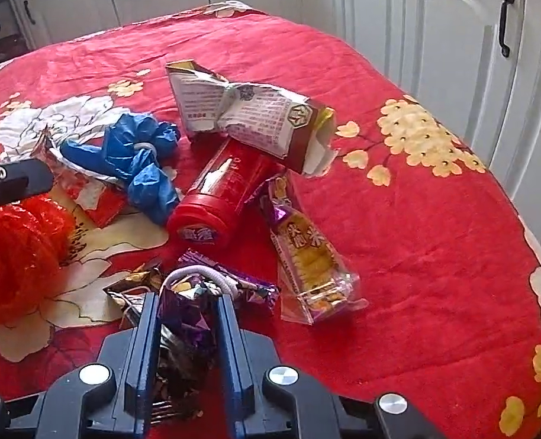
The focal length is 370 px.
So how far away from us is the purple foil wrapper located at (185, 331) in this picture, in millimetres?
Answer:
approx. 114 millimetres
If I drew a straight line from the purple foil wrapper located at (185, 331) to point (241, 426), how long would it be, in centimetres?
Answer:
approx. 5.1 centimetres
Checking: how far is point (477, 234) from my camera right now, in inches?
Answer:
approx. 7.1 inches
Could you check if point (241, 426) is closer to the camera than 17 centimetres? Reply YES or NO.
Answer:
YES
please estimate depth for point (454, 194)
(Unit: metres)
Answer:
approx. 0.200 metres
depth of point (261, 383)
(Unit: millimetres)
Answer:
approx. 81 millimetres
